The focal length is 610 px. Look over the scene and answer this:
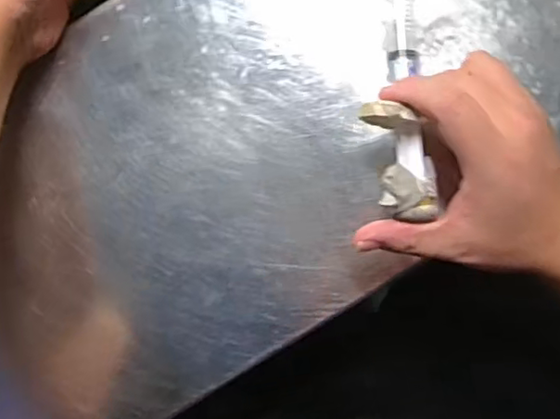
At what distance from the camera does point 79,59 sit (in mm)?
378

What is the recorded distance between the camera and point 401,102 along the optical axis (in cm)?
29.4

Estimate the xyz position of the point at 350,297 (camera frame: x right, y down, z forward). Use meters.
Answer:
(0.044, 0.052, 0.372)

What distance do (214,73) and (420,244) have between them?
16.1cm

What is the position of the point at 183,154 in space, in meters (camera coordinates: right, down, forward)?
(-0.058, -0.034, 0.375)

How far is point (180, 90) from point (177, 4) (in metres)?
0.052

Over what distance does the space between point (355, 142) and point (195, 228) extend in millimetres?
110

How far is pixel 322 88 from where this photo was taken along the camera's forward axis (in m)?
0.364

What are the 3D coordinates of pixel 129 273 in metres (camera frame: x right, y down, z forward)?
(-0.090, 0.038, 0.380)

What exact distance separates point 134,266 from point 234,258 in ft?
0.197

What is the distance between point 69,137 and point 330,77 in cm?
16.2

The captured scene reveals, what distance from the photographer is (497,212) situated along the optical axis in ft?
0.980

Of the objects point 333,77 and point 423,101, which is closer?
point 423,101

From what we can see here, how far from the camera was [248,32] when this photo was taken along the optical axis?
14.48 inches

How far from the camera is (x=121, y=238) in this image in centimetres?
38.0

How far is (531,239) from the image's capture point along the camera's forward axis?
306 mm

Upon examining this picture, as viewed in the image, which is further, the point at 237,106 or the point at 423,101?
the point at 237,106

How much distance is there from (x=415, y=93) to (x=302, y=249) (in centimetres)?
12.8

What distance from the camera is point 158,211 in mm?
379

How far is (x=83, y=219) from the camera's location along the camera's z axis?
380mm

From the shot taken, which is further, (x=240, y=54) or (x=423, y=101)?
(x=240, y=54)
